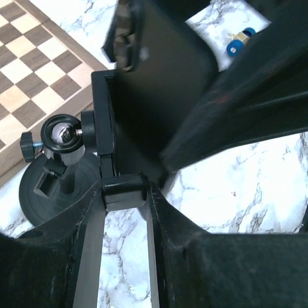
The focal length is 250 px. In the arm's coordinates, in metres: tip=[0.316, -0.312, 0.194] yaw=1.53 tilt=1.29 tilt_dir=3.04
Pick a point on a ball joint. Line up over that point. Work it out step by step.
Ball joint: pixel (61, 136)
Going straight down, the gripper lands at: (126, 188)
Gap right in the picture ≈ -0.040 m
Gap up in the picture ≈ 0.029 m
Picture right, in the arm's axes = (cos(yaw), sin(yaw)) = (cos(1.53), sin(1.53)) = (0.041, 0.999)
Picture up, in the arm's axes = (-sin(yaw), cos(yaw)) = (-0.999, 0.041)
Move = gap right × picture right + gap up × picture up = -0.040 × (0.041, 0.999) + 0.029 × (-0.999, 0.041) = (-0.031, -0.039) m
New position = tip + move = (0.316, -0.312) + (-0.031, -0.039) = (0.285, -0.351) m
Distance to move = √((-0.031)² + (-0.039)²) = 0.050 m
Already lined up (within 0.02 m)? 0.050 ≥ 0.02, so no
